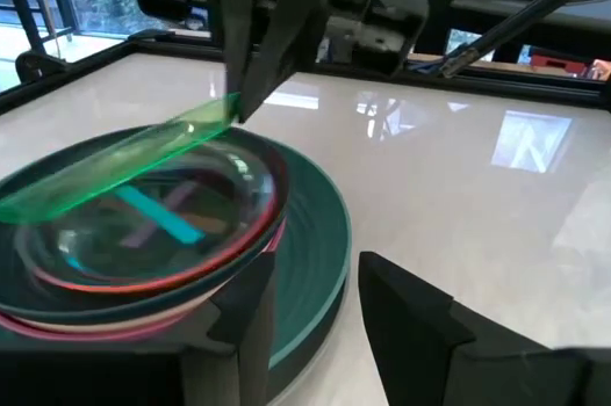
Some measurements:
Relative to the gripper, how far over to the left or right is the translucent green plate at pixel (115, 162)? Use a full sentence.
The lateral move that lines the hand up with the translucent green plate at pixel (115, 162) is 8.9 centimeters to the left.
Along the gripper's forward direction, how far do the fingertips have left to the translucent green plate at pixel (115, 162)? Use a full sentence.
Projected onto the approach axis, the distance from the fingertips to the translucent green plate at pixel (115, 162) comes to 7.7 centimeters.
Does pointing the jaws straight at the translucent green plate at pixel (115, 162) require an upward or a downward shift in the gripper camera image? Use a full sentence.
To be aimed dead at the translucent green plate at pixel (115, 162), I should move in my camera view up.
